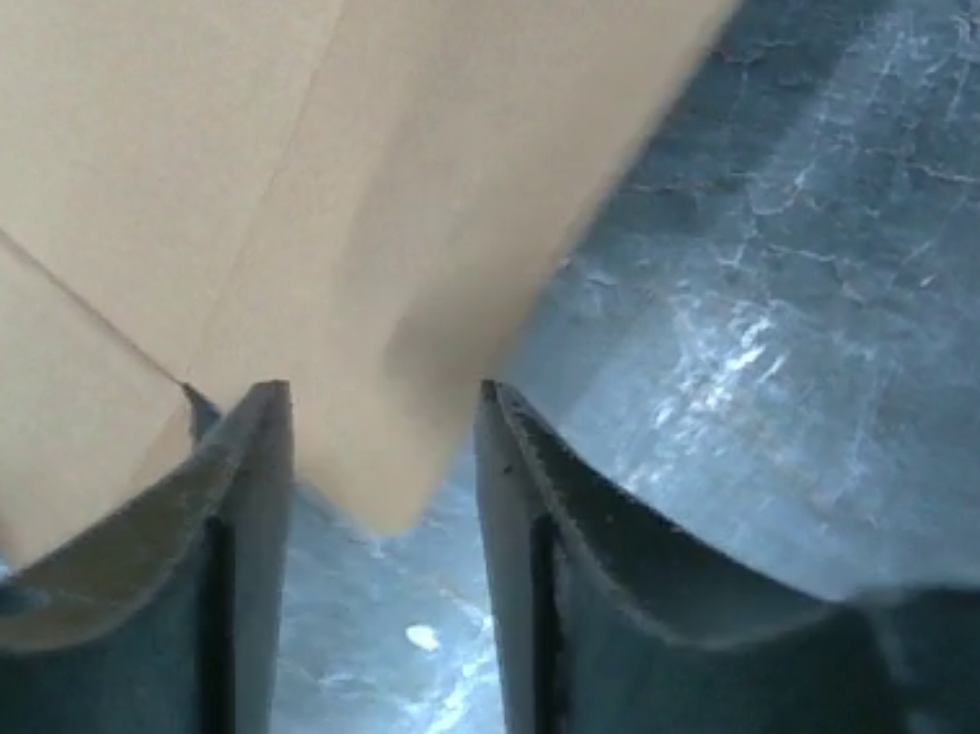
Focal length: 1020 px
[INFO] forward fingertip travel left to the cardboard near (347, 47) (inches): 2.7
